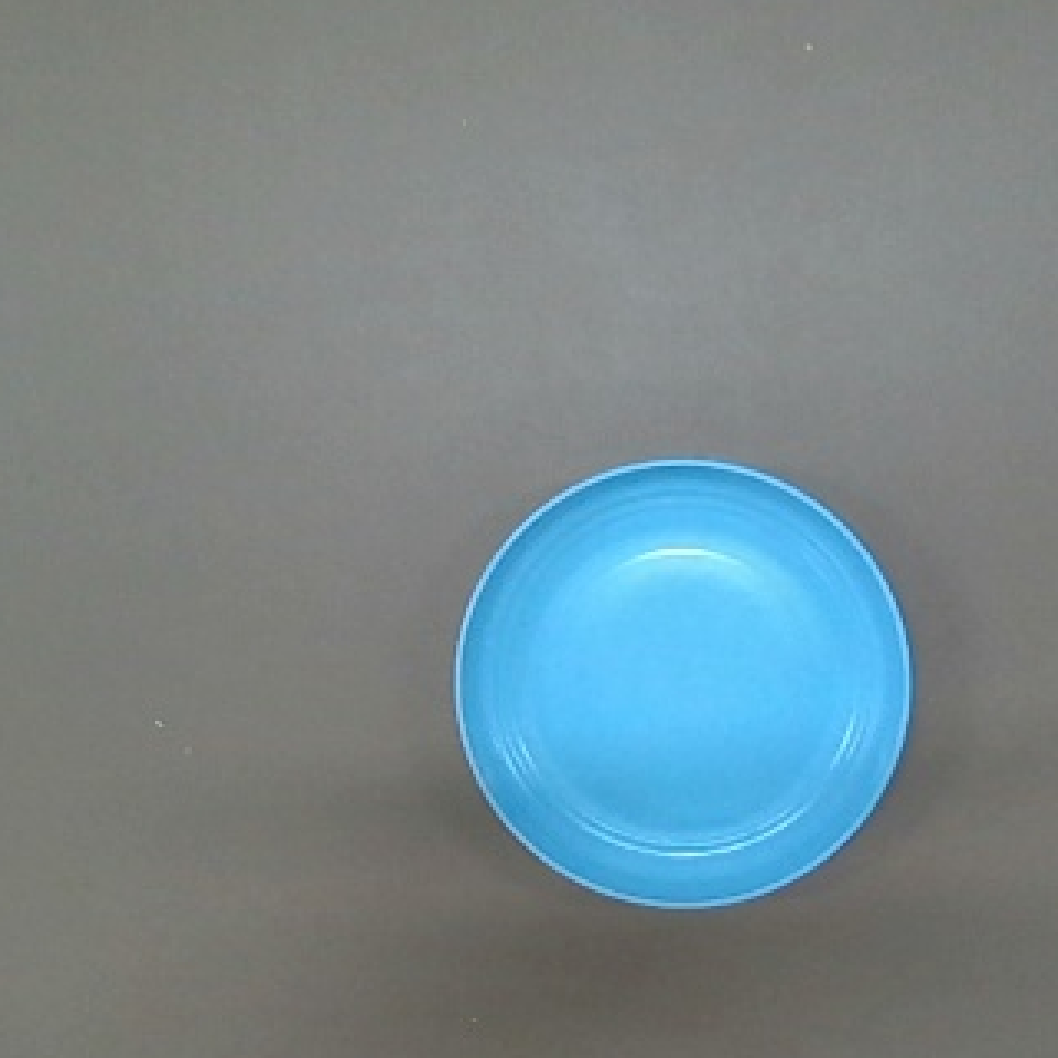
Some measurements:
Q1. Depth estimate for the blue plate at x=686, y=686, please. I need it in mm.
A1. 572 mm

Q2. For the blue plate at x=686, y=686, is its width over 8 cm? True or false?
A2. True

